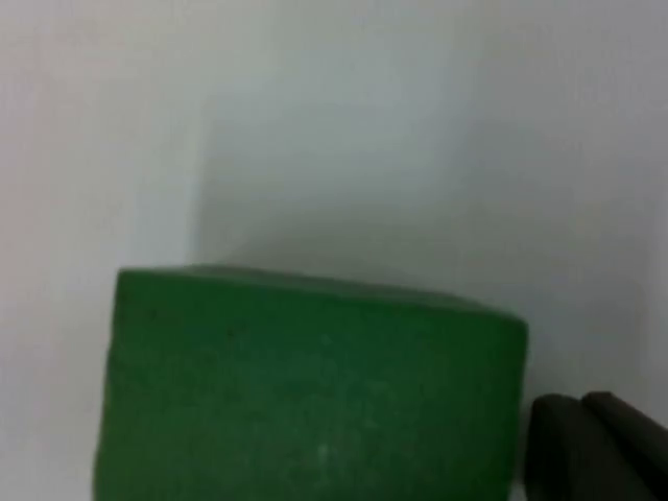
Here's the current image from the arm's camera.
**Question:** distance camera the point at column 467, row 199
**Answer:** Its depth is about 13.5 centimetres.

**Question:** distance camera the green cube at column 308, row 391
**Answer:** Its depth is about 8.3 centimetres.

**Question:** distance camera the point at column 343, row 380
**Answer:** Its depth is about 8.3 centimetres.

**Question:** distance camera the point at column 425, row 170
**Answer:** Its depth is about 13.5 centimetres.

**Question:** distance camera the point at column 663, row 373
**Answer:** Its depth is about 13.3 centimetres.

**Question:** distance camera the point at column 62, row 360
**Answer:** Its depth is about 13.5 centimetres.

